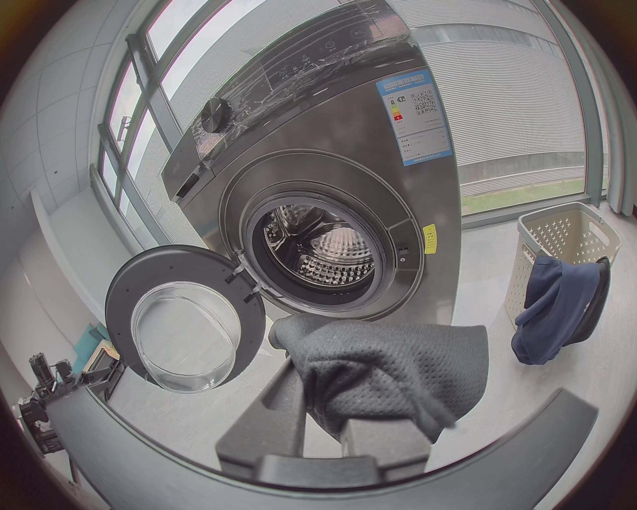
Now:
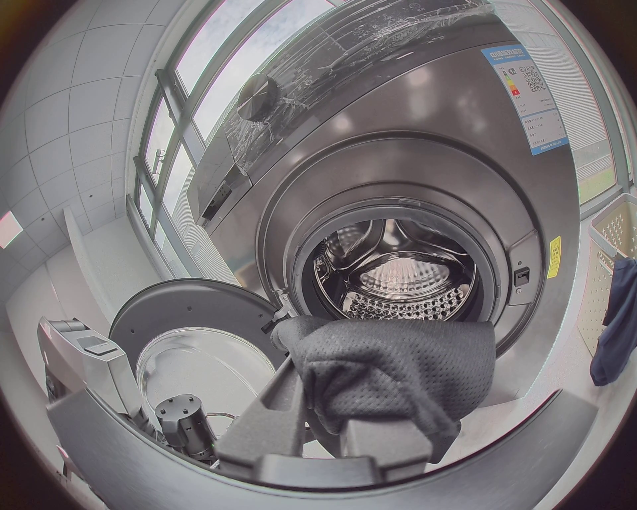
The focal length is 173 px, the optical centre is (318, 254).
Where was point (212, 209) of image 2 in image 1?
[184, 189]
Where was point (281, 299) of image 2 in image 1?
[240, 258]
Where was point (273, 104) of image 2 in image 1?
[226, 123]
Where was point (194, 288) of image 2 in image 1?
[174, 252]
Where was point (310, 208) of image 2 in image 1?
[254, 194]
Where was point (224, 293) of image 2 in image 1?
[196, 254]
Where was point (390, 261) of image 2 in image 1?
[334, 229]
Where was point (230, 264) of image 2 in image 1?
[198, 231]
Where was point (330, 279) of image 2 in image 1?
[285, 242]
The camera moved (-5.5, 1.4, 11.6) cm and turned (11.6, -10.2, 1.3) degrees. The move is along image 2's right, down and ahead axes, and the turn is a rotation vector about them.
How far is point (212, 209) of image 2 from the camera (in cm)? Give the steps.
Match in image 1: (184, 189)
Lens distortion: too large to triangulate
Estimated depth: about 28.9 cm
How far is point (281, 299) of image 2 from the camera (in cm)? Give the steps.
Match in image 1: (240, 258)
Lens distortion: small
Corrected for the turn = (240, 258) rotated by (-11.6, 10.2, -1.3) degrees = (274, 294)
Parallax in x = 274 - 281 = -7 px, too small to triangulate
Estimated depth: about 34.2 cm
